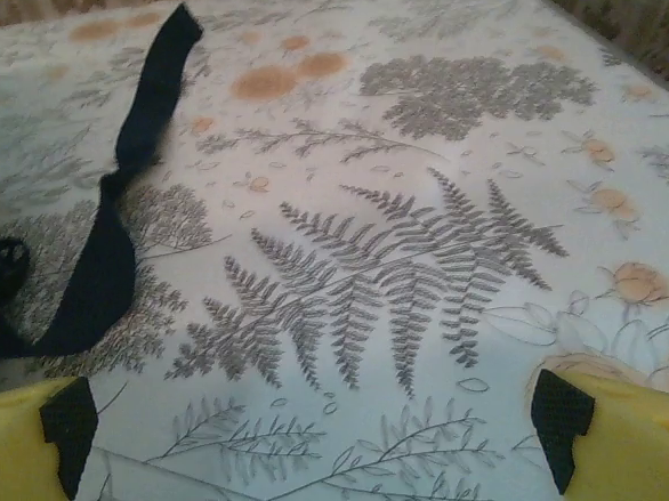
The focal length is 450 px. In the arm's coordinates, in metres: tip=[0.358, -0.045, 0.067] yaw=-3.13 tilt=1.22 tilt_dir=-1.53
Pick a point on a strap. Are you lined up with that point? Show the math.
Strap: pixel (101, 289)
Where the gripper would land if it went straight down: (329, 471)
Error right in the picture ≈ -0.082 m
Error up in the picture ≈ 0.061 m
Picture right, in the arm's axes = (cos(yaw), sin(yaw)) = (cos(-3.13), sin(-3.13)) = (-1.000, -0.012)
Picture up, in the arm's axes = (-sin(yaw), cos(yaw)) = (0.012, -1.000)
Move = error right · picture right + error up · picture up = -0.082 · (-1.000, -0.012) + 0.061 · (0.012, -1.000) = (0.083, -0.060) m
New position = tip + move = (0.358, -0.045) + (0.083, -0.060) = (0.441, -0.105) m
Distance to move = √(0.083² + (-0.060)²) = 0.102 m
Lined up (within 0.02 m)? 0.102 ≥ 0.02, so no
